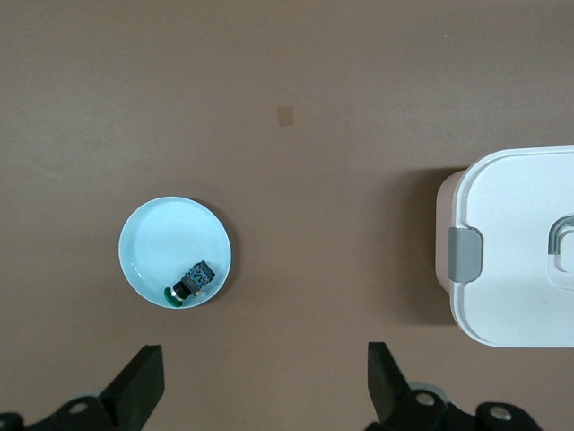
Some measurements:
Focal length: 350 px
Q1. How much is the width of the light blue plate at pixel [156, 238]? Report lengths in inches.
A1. 7.3

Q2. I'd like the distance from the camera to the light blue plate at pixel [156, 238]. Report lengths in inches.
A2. 22.7

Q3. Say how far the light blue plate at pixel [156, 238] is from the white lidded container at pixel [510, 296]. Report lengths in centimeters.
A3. 51.4

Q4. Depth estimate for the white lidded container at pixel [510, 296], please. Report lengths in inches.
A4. 15.9

